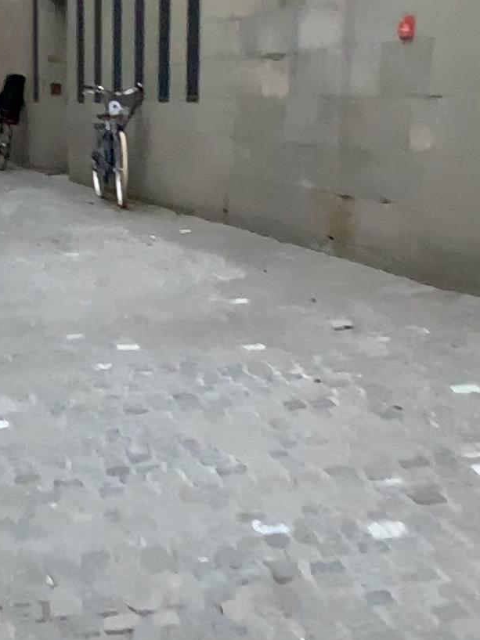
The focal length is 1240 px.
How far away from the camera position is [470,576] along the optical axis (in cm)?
308

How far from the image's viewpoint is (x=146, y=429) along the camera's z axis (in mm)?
4384

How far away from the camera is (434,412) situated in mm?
4502

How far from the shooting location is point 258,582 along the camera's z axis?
10.1 ft
